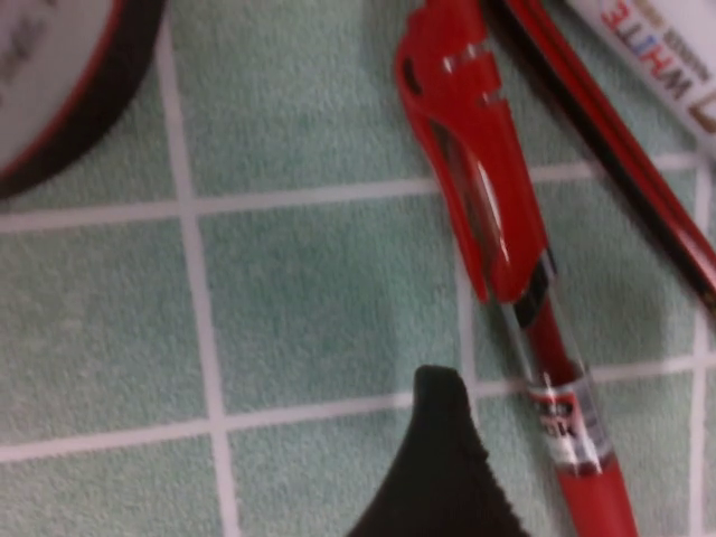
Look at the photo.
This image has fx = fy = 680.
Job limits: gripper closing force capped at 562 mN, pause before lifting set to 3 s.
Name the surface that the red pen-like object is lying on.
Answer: A green surface with white grid lines
Please report the distance between the lens and the spot at [63, 90]. (Unit: cm)
Answer: Approximately 8.3 centimeters.
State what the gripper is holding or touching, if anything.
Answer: Nothing that can be seen
Please report the distance between the lens and the spot at [347, 446]. (Unit: cm)
Answer: It's 12.7 centimeters away.
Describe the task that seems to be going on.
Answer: The gripper seems to be moving in to pick up a red pen-like object from the green grid surface.
Now find how far the spot at [63, 90] is from the spot at [62, 200]. (Unit: cm)
Answer: It comes to 3.2 centimeters.
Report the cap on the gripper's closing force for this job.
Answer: The gripper's closing force is capped at 562 mN.
